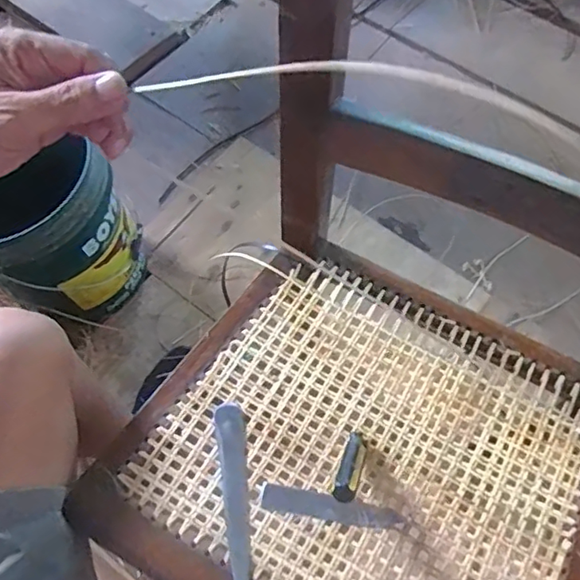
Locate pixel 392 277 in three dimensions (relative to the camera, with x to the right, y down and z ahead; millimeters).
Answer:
(119, -14, 635)

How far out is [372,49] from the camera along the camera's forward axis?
1442 millimetres

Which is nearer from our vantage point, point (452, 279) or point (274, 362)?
point (274, 362)

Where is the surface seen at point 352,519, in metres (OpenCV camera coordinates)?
(0.060, 0.221, 0.522)

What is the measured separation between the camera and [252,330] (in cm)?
60.7

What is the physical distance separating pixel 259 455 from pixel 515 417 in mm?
272

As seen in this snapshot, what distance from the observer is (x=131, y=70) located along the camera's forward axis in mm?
1404

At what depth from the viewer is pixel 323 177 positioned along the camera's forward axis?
1.790 ft

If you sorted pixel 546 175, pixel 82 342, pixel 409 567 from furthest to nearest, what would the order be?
pixel 82 342
pixel 409 567
pixel 546 175

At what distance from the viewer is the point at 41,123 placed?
317 mm

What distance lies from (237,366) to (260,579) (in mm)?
207

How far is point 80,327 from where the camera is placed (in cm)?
104.1

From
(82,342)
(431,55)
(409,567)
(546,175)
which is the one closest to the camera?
(546,175)

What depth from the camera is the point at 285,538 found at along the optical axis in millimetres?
514

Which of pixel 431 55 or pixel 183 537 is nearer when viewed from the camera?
pixel 183 537

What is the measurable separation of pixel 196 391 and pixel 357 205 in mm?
717

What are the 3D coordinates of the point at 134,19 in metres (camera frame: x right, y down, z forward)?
(-0.461, -0.802, 1.655)

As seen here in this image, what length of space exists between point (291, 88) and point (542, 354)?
392 mm

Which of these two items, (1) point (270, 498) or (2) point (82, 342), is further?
(2) point (82, 342)

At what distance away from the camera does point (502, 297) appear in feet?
3.62

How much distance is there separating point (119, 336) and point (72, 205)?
326 millimetres

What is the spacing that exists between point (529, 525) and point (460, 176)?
1.121ft

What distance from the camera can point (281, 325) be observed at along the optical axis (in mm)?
611
